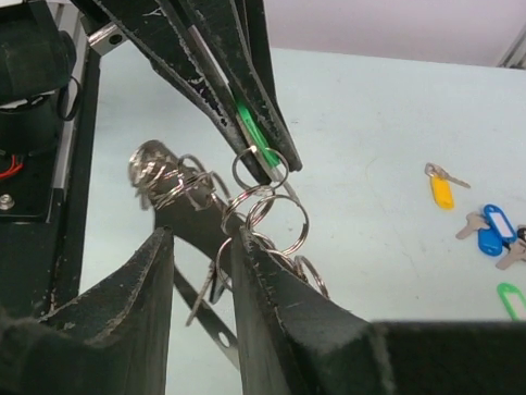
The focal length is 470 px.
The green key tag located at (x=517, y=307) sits 41 centimeters from the gripper's fingertips.
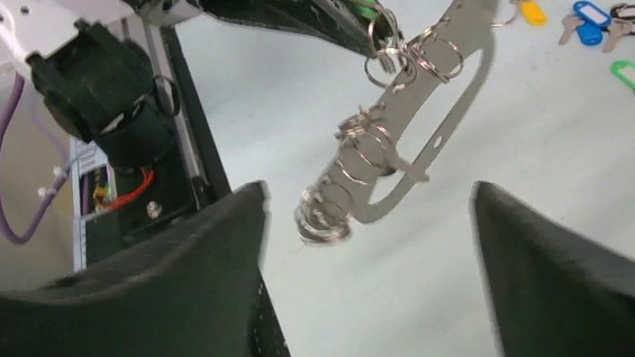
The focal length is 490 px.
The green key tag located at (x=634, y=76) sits 42 centimeters from the gripper's fingertips.
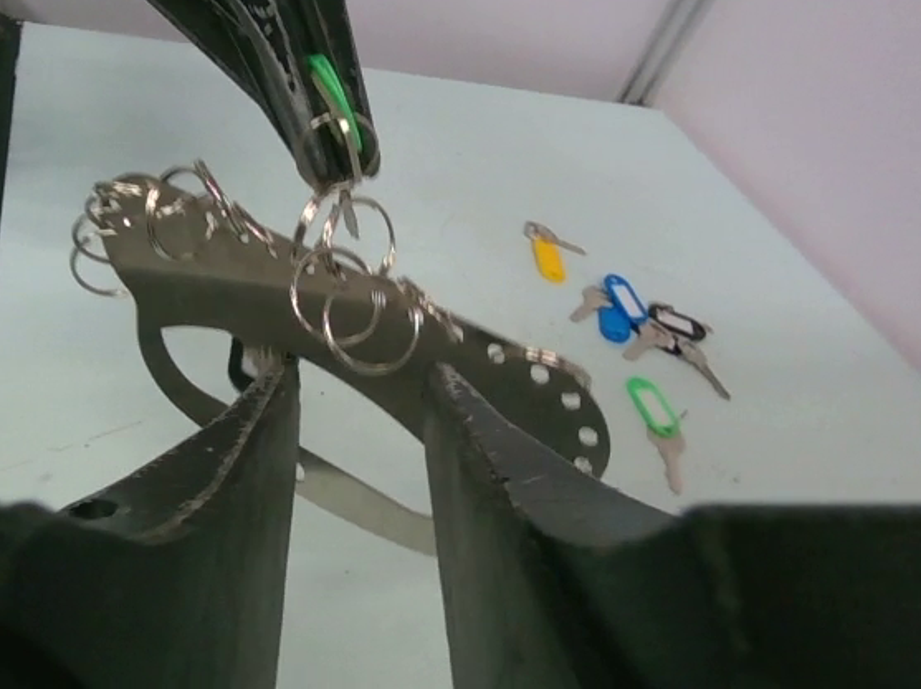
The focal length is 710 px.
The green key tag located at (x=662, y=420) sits 37 centimeters from the gripper's fingertips.
